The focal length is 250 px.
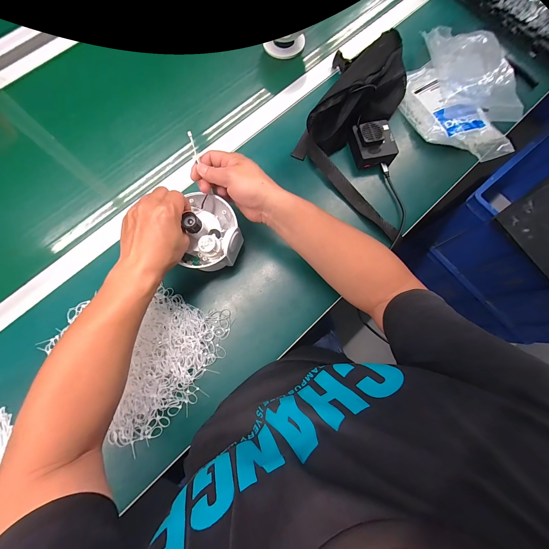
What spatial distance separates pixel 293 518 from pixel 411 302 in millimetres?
246

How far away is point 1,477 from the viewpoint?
0.751 feet

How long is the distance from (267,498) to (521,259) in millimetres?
768

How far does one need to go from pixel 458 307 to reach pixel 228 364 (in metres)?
0.987

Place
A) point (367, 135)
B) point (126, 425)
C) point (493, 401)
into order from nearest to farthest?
point (493, 401) < point (126, 425) < point (367, 135)

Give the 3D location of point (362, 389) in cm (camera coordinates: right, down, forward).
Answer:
(8.5, 11.2, 24.5)

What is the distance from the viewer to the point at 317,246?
35.6cm

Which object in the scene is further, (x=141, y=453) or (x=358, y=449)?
(x=141, y=453)

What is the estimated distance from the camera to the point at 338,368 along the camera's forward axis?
29.0 cm

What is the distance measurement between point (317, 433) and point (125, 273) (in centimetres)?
27.0

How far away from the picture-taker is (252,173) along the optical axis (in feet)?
1.093

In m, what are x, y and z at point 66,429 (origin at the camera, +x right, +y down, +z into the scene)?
(-0.201, 0.149, 0.243)

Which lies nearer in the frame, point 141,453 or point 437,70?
point 141,453

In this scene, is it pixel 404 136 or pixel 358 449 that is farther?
pixel 404 136

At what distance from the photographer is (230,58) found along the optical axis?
0.557m

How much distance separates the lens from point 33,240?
78.8 centimetres

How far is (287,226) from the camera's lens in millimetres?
350

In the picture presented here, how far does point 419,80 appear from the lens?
0.515m

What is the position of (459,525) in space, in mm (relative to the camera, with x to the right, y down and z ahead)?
(100, 137, 137)

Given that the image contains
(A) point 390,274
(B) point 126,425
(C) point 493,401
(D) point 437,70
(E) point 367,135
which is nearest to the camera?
(C) point 493,401

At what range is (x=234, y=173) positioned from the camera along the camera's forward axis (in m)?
0.335

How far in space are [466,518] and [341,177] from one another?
0.461 metres

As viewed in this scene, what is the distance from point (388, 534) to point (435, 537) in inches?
0.97
